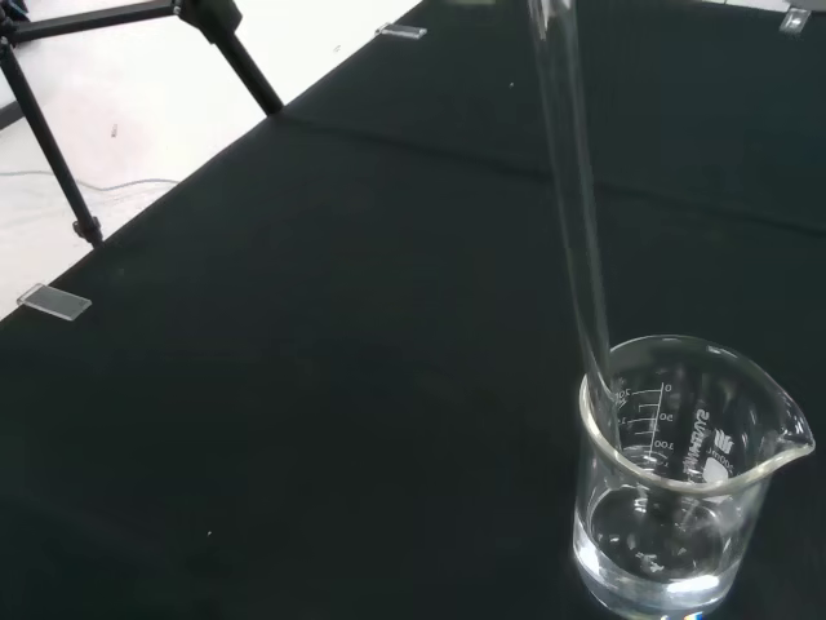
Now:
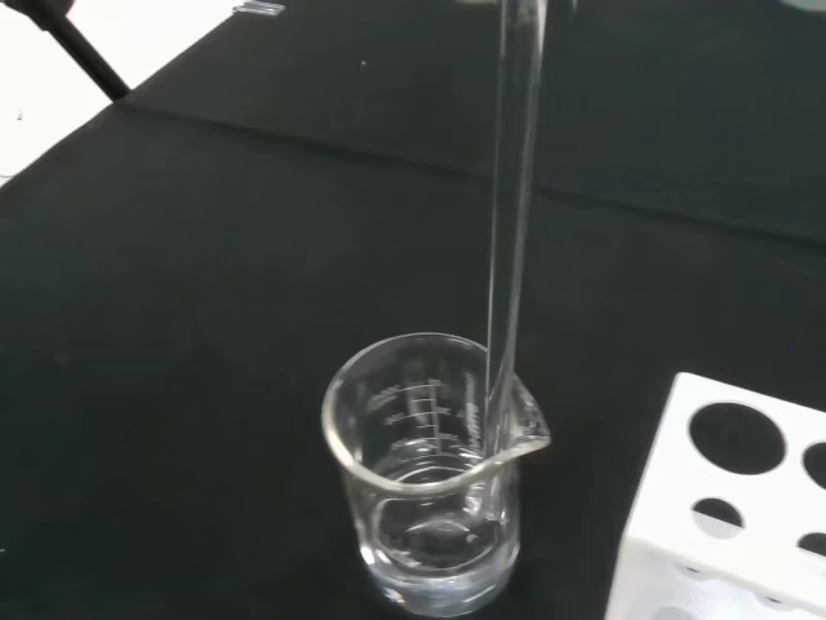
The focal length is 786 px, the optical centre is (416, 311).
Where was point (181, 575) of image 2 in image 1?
[390, 566]
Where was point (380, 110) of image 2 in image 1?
[533, 129]
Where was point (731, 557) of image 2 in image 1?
out of view
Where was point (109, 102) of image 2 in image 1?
[265, 116]
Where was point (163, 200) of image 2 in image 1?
[329, 208]
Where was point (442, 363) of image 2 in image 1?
[680, 369]
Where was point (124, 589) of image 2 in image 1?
[335, 576]
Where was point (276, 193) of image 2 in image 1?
[439, 204]
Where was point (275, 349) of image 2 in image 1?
[456, 353]
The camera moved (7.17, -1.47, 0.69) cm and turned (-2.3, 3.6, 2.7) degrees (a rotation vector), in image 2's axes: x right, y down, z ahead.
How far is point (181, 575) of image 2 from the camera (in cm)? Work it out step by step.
Match in image 1: (390, 566)
Lens distortion: small
Corrected for the turn = (390, 566) rotated by (2.3, -3.6, -2.7) degrees = (352, 534)
Shift in x = 352 - 181 = 171 px
Pixels from centre = 352 - 416 = -64 px
Depth = (focal length × move right - pixels from centre × move ahead) / shift = (786 × 7.17 - (-64) × 0.69) / 171 = (5635.62 - (-44.16)) / 171 = 5679.78 / 171 = 33.2 cm
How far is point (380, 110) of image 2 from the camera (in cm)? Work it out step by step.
Match in image 1: (533, 129)
Lens distortion: small
Corrected for the turn = (533, 129) rotated by (2.3, -3.6, -2.7) degrees = (474, 93)
Shift in x = 474 - 380 = 94 px
Pixels from centre = 474 - 416 = 58 px
Depth = (focal length × move right - pixels from centre × move ahead) / shift = (786 × 7.17 - 58 × 0.69) / 94 = (5635.62 - 40.02) / 94 = 5595.6 / 94 = 59.5 cm
